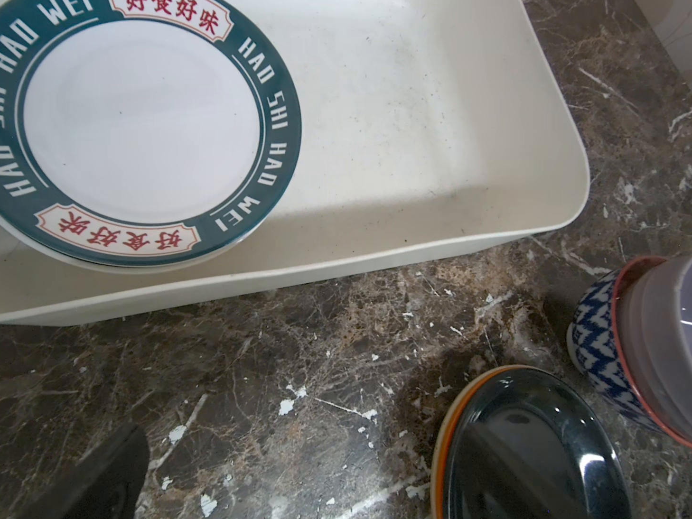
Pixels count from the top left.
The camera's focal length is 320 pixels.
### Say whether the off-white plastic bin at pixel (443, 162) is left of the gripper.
No

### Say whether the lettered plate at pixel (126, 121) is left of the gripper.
Yes

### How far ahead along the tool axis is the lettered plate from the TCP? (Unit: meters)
Roughly 0.146 m

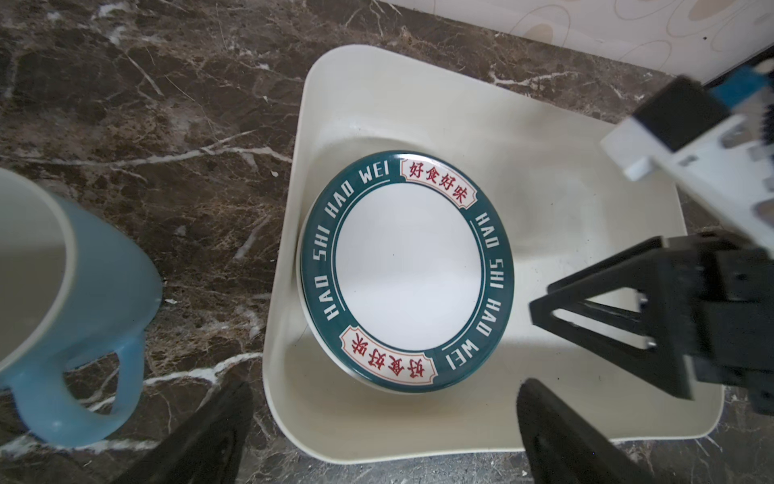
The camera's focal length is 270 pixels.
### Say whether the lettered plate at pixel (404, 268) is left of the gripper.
No

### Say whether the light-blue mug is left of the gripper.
Yes

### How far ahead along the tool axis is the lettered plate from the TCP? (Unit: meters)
Roughly 0.131 m

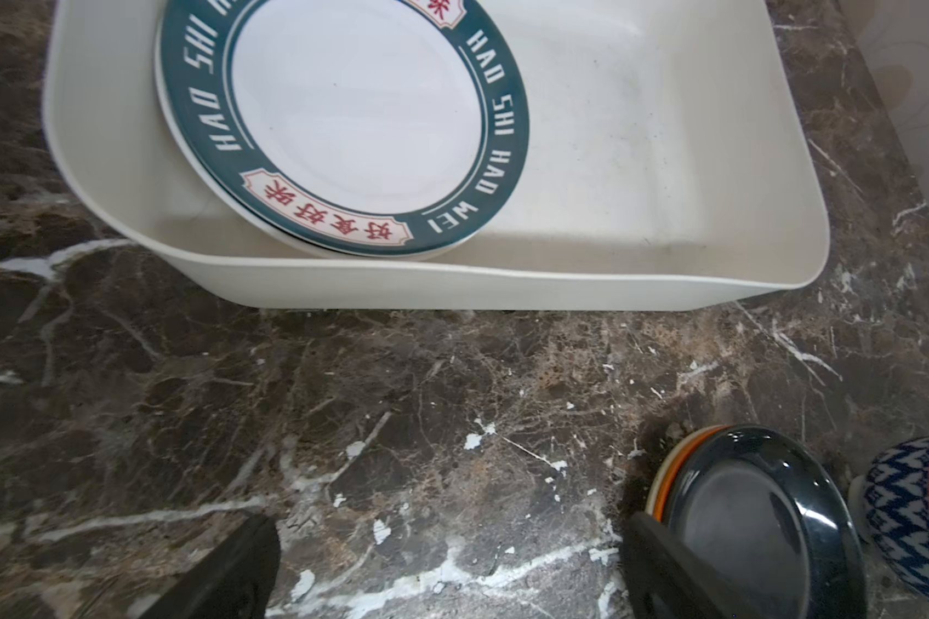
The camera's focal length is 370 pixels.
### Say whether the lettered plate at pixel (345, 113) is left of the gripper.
Yes

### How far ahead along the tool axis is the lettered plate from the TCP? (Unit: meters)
Roughly 0.161 m

